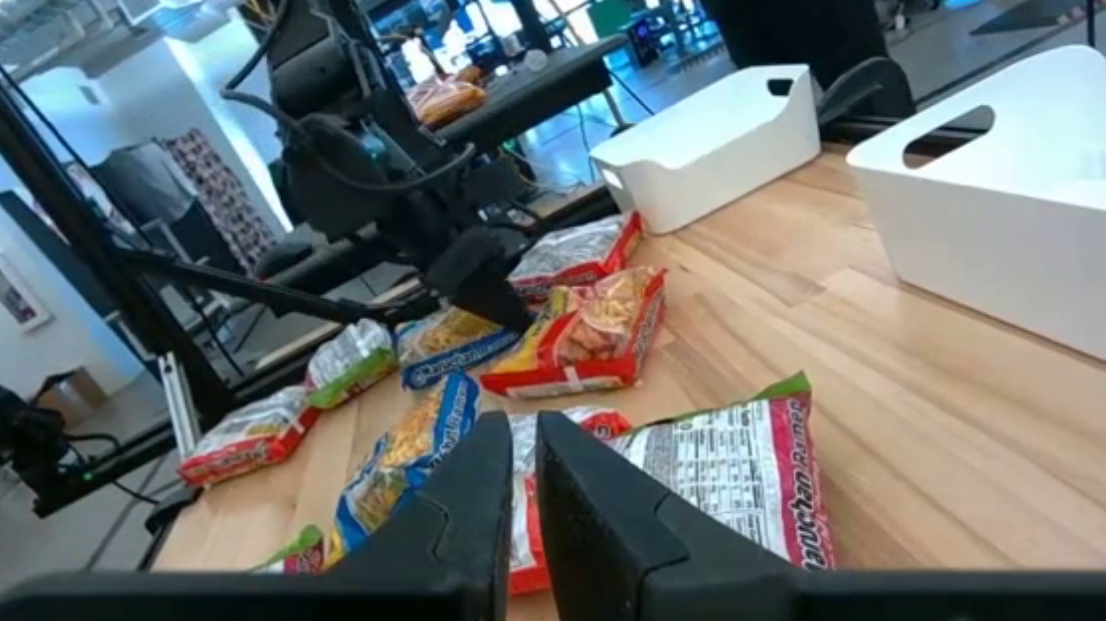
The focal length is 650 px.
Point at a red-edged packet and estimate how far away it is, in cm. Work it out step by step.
Pixel: (253, 440)
Opposite edges: (179, 472), (317, 409)
Size in the image = √((317 − 179)² + (472 − 409)²) = 152 px
Physical size ≈ 14.2 cm
Depth = focal length × physical size ÷ size in the image = 650 × 14.2 ÷ 152 = 60.7 cm
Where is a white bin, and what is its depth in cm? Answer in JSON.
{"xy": [677, 170], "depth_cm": 58.3}
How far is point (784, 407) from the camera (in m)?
0.291
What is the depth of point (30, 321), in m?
4.082
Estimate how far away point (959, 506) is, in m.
0.249
